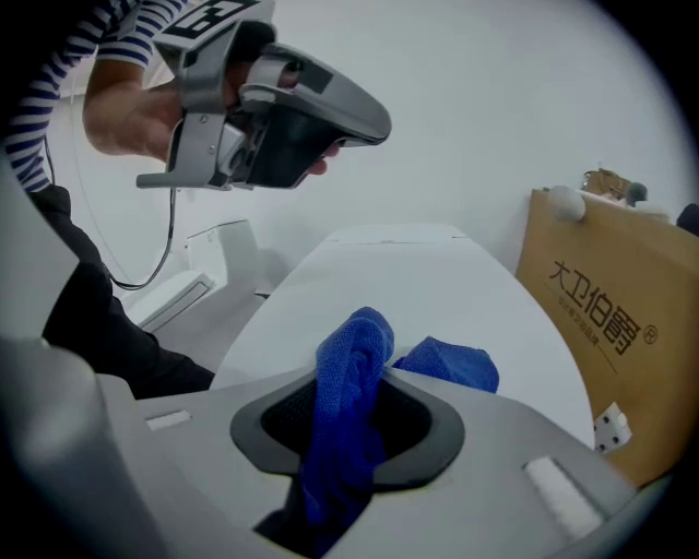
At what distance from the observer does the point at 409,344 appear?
14.2cm

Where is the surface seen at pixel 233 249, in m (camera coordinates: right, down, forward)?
(-0.502, -0.135, 0.606)

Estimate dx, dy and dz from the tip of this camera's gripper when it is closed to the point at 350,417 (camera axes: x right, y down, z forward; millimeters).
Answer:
(6, 20, -33)

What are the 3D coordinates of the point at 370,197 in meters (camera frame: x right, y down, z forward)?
(0.080, -0.350, 0.638)

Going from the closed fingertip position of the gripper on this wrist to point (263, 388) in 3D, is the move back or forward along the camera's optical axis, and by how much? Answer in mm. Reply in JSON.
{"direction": "back", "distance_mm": 40}

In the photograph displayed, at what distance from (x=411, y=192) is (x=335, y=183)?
1.043 feet

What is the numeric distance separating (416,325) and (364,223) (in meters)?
0.619

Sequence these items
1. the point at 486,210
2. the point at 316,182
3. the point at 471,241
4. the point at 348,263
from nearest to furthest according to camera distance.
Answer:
1. the point at 348,263
2. the point at 471,241
3. the point at 486,210
4. the point at 316,182

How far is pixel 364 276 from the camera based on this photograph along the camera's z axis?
0.264m

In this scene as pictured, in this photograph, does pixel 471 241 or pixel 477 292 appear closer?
pixel 477 292

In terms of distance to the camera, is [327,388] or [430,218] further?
[430,218]

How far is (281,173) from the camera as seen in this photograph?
0.113 metres

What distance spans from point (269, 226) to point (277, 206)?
0.134 meters

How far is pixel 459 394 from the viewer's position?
60 millimetres

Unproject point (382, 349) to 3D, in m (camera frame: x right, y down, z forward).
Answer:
(0.019, 0.041, 0.093)

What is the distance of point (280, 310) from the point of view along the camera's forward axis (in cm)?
20.9

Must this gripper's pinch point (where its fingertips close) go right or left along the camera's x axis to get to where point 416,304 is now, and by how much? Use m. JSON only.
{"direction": "right", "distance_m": 0.085}

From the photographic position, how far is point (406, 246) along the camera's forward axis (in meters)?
0.367

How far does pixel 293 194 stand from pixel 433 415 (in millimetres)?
882

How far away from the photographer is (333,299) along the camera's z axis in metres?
0.218

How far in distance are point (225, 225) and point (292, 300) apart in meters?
0.611

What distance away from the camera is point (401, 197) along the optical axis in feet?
1.978

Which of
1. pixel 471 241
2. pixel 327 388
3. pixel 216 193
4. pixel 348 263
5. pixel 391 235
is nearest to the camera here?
pixel 327 388

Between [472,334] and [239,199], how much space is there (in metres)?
1.174

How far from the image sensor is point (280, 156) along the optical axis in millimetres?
103

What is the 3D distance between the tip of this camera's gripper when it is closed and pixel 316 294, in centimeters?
14.1
